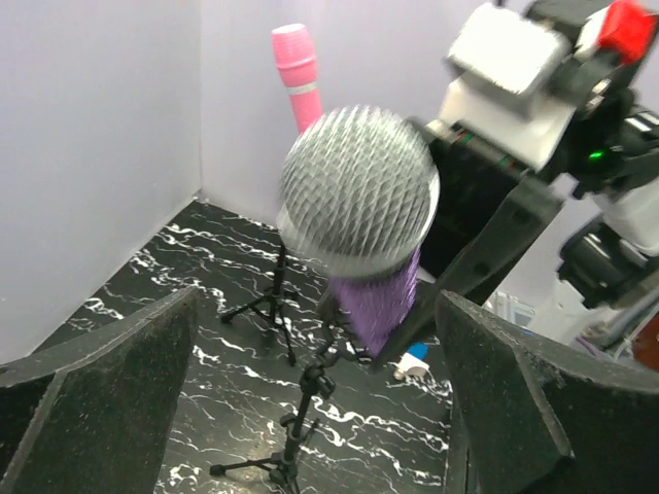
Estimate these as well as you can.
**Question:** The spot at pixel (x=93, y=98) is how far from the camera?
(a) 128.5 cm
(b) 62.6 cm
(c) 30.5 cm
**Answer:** b

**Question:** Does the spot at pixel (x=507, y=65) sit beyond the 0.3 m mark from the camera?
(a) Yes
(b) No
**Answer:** b

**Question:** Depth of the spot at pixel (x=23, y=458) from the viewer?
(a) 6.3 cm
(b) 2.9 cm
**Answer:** a

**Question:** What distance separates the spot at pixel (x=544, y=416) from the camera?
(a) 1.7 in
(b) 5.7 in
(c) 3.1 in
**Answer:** c

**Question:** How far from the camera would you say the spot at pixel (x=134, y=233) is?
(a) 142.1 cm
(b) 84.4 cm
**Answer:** b

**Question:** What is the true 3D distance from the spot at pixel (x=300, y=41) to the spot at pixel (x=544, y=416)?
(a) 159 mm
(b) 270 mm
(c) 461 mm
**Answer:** c

